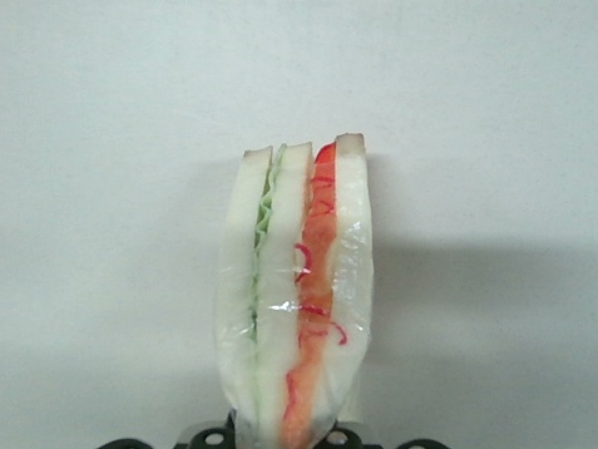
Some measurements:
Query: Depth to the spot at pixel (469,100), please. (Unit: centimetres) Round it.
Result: Roughly 22cm.
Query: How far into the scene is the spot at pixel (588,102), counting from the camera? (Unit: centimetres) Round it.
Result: Depth: 21cm.
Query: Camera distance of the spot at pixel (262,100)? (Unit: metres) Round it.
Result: About 0.22m from the camera.
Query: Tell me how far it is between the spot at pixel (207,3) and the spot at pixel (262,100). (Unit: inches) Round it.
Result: My estimate is 2in.
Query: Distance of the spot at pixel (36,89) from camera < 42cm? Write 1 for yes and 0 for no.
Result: 1
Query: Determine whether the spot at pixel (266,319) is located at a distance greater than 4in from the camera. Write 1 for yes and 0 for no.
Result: 1
